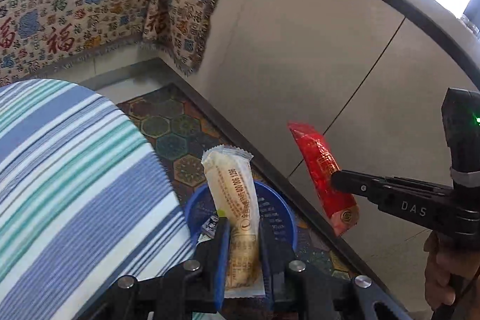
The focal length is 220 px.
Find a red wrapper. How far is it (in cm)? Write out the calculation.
Position in the image: (324, 169)
Opposite edges: (311, 181), (339, 167)
Span in the image = √((339 - 311)² + (181 - 167)²) = 31 px
Actual span ≈ 3.1 cm
Distance = focal length × actual span / span in the image = 220 × 3.1 / 31 = 22.0 cm
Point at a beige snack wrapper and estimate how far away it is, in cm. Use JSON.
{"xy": [235, 201], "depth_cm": 12.6}
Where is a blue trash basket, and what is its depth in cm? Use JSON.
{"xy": [282, 204], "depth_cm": 49.4}
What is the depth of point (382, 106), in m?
0.408
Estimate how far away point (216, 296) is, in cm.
6.2
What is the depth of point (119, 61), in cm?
80.1
